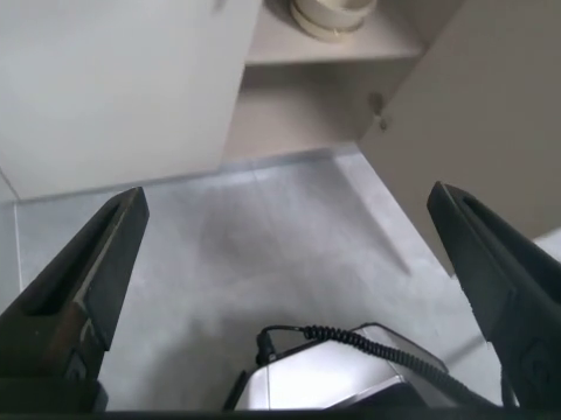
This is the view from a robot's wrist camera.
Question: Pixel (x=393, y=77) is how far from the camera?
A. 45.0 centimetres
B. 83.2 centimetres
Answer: B

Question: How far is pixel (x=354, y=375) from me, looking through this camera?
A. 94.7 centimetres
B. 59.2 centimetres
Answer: B

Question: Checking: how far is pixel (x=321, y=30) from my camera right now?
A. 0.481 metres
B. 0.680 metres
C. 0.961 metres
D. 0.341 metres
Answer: B

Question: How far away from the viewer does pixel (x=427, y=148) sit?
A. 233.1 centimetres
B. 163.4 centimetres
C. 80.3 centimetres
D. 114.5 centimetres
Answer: C

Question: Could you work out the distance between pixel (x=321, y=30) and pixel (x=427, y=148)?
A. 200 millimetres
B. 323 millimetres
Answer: B

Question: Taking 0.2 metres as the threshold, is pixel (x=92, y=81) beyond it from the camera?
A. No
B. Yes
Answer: B

